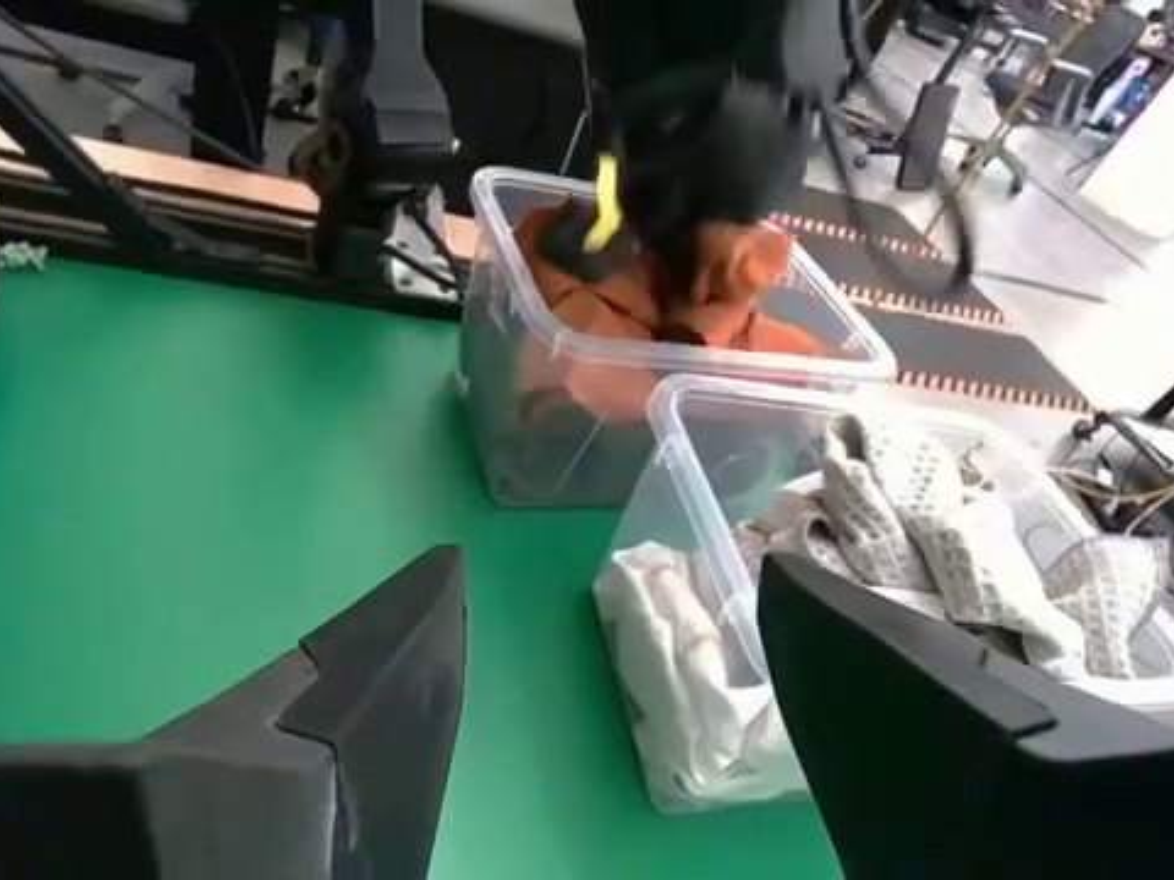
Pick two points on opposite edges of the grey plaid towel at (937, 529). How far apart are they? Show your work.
Physical size ≈ 15.1 cm
Edge pixels: (821, 477), (1142, 622)
Apparent size = √((1142 - 821)² + (622 - 477)²) = 352 px
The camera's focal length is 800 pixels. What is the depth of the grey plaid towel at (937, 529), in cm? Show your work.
Distance from the camera = focal length · physical size / apparent size = 800 · 15.1 / 352 = 34.3 cm
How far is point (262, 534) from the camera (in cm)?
38.7
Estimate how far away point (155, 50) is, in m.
0.739
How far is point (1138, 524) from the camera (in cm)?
245.8
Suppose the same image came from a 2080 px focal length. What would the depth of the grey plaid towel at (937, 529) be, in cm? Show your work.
Distance from the camera = focal length · physical size / apparent size = 2080 · 15.1 / 352 = 89.2 cm
